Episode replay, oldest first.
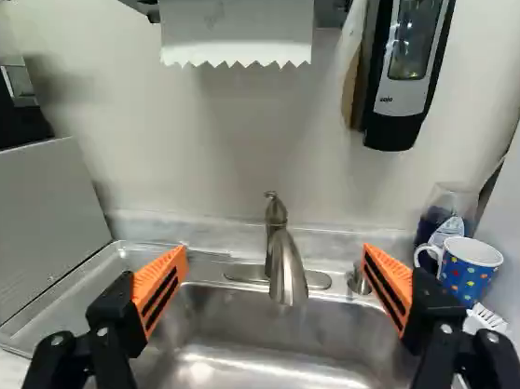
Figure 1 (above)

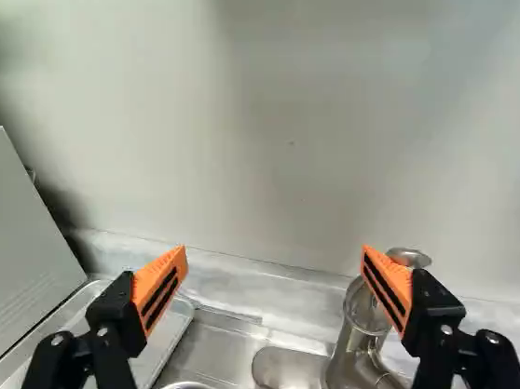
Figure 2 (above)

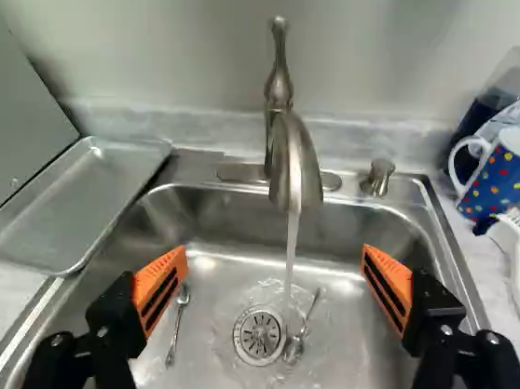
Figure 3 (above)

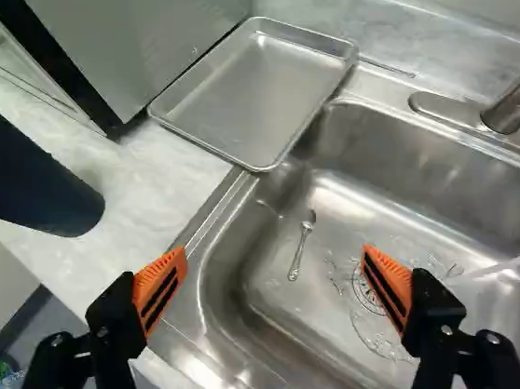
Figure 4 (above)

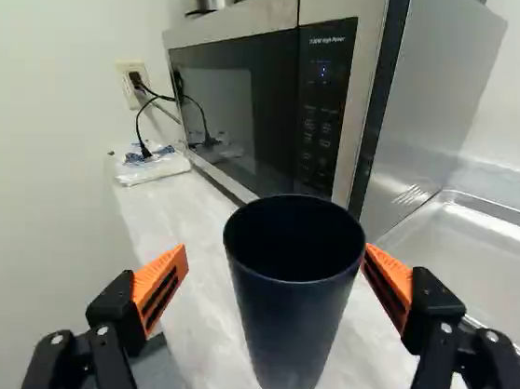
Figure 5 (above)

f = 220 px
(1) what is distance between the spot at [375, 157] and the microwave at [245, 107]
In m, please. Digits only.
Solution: 0.195
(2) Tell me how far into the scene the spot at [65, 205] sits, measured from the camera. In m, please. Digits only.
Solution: 0.663
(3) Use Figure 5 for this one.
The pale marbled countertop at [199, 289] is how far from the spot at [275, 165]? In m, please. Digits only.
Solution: 0.199
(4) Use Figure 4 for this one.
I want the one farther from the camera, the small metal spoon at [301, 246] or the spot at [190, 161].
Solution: small metal spoon at [301, 246]
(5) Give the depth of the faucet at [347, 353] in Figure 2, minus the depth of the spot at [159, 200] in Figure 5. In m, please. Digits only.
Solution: -0.287
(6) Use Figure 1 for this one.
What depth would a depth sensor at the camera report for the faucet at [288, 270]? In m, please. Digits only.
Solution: 0.283
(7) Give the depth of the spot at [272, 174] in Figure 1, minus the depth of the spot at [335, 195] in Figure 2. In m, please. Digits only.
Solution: 0.268
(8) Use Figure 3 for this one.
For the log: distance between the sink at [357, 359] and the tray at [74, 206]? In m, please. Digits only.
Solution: 0.622
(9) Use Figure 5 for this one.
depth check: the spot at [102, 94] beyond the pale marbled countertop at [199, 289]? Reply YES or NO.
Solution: YES
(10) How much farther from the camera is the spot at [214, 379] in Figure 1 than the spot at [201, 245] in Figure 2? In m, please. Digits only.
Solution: 0.112
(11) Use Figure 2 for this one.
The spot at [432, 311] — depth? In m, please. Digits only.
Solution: 0.097
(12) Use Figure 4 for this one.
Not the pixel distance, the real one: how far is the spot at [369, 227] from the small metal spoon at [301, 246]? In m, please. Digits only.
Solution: 0.158
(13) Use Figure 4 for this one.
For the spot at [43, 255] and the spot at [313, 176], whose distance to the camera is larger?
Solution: spot at [313, 176]
